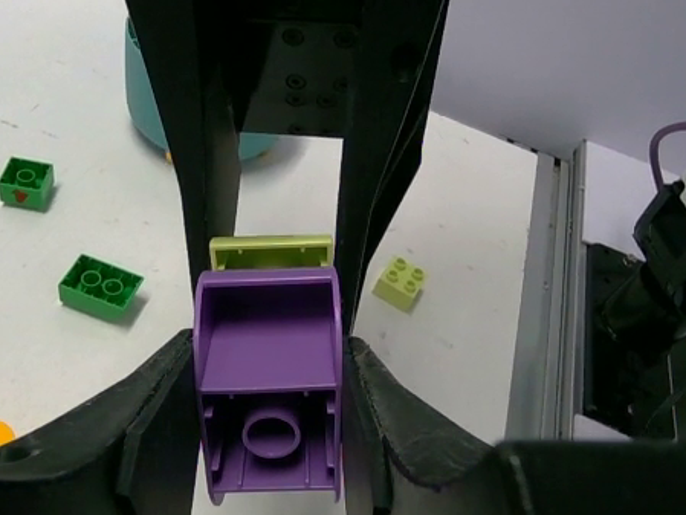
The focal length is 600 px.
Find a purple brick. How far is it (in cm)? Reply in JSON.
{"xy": [266, 324], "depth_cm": 14.5}
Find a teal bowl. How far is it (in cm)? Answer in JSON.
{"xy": [144, 113], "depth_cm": 49.9}
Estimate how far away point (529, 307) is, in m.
0.52
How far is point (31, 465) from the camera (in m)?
0.07
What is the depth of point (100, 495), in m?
0.07
